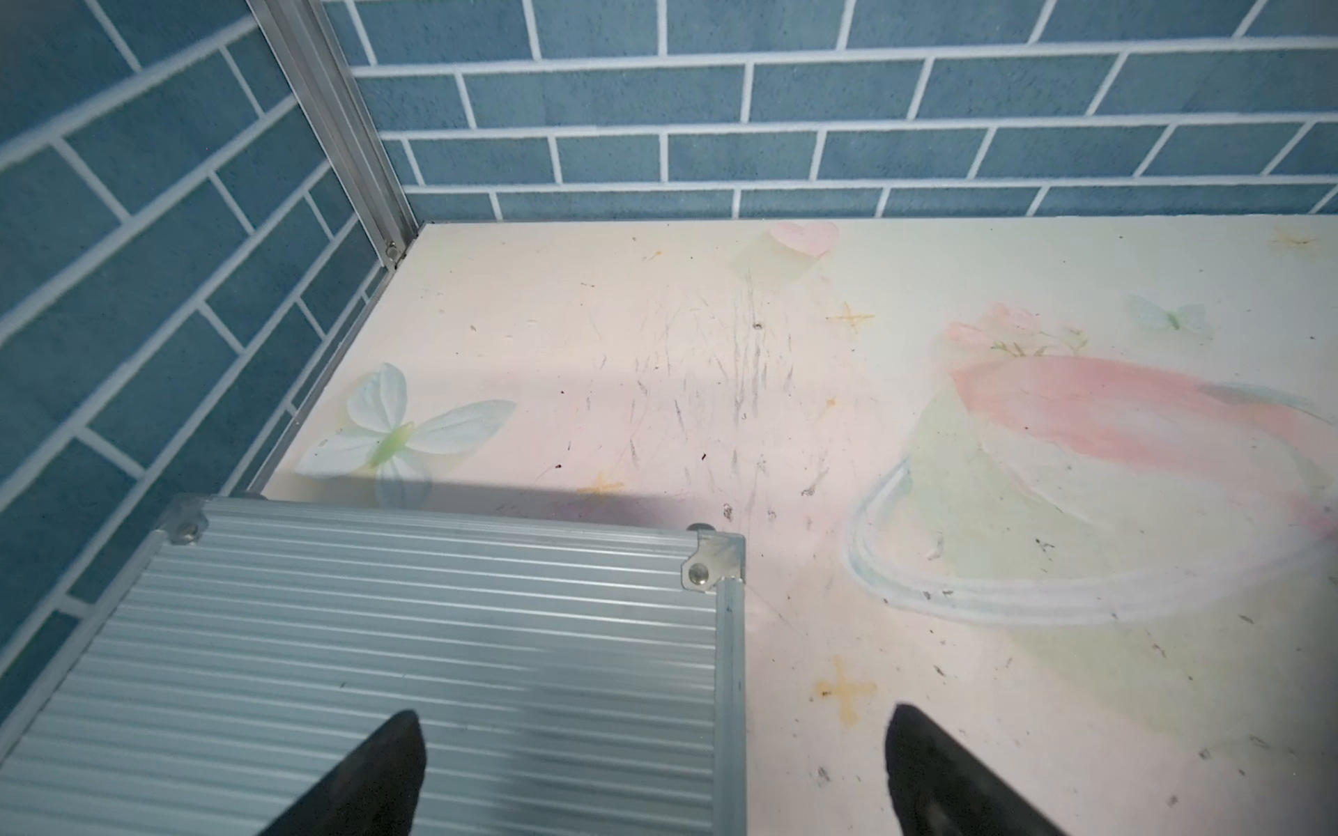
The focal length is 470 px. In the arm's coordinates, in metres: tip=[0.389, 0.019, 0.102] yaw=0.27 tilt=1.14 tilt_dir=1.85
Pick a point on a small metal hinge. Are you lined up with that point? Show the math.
Small metal hinge: pixel (713, 564)
Where the gripper would land if it went straight down: (665, 723)
Error right in the picture: about 0.016 m
Error up in the picture: about 0.041 m
Picture right, in the arm's axes = (cos(yaw), sin(yaw)) = (cos(0.27), sin(0.27)) = (0.964, 0.267)
Picture up, in the arm's axes = (-sin(yaw), cos(yaw)) = (-0.267, 0.964)
Move = error right * picture right + error up * picture up = 0.016 * (0.964, 0.267) + 0.041 * (-0.267, 0.964) = (0.004, 0.044) m
New position = tip + move = (0.389, 0.019) + (0.004, 0.044) = (0.393, 0.063) m
Distance to move = sqrt(0.004^2 + 0.044^2) = 0.044 m
Lined up (within 0.02 m)? 0.044 >= 0.02, so no
